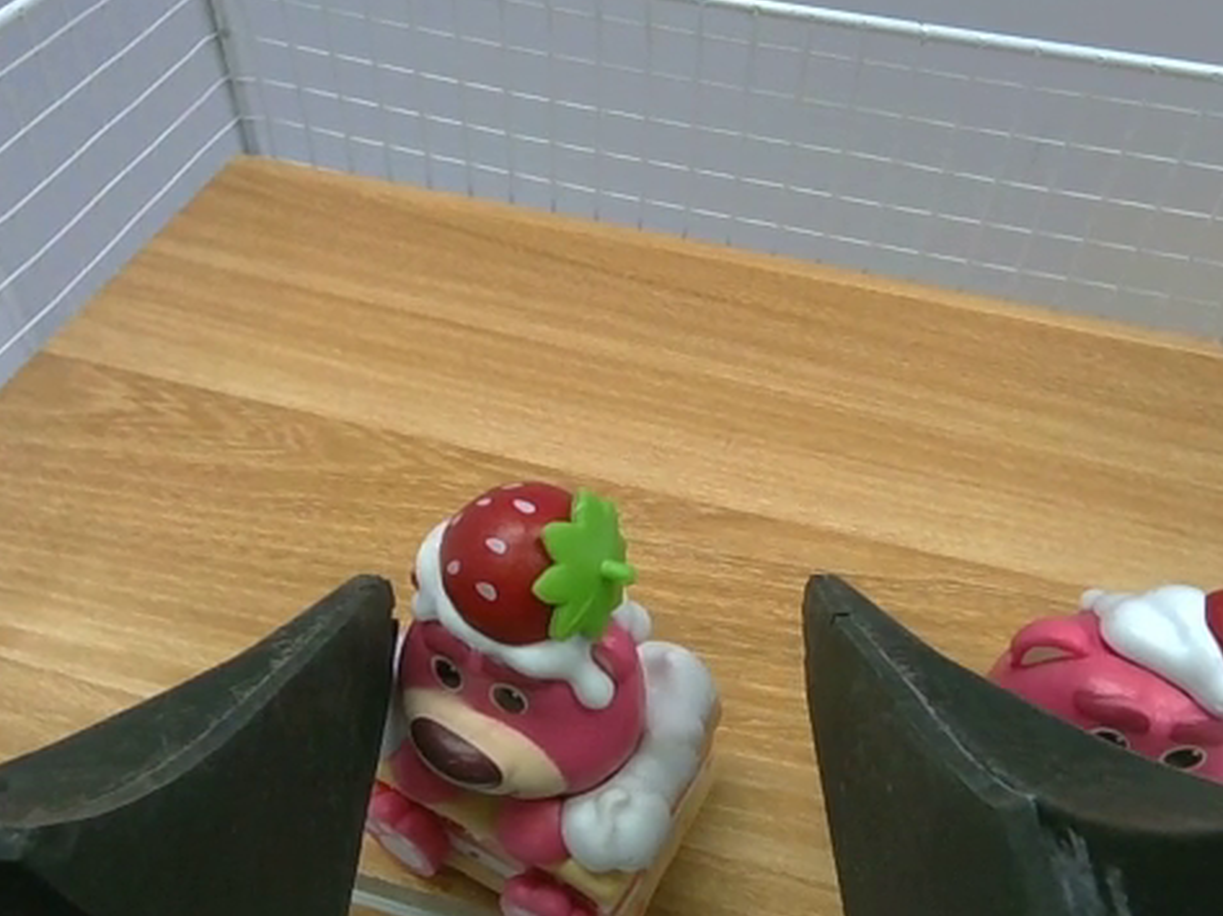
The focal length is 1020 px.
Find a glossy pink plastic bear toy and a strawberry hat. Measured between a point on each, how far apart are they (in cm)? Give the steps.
Glossy pink plastic bear toy: at (1172, 674), depth ~ 13.0 cm
Strawberry hat: at (528, 575), depth ~ 12.6 cm
Gap across the image ~ 8.4 cm
Depth gap = 13.0 - 12.6 = 0.4 cm
Total distance = sqrt(gap across the image**2 + depth gap**2) = sqrt(8.4**2 + 0.4**2) = 8.4 cm
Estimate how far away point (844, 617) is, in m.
0.12
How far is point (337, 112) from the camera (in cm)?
29.5
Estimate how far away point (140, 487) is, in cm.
21.6
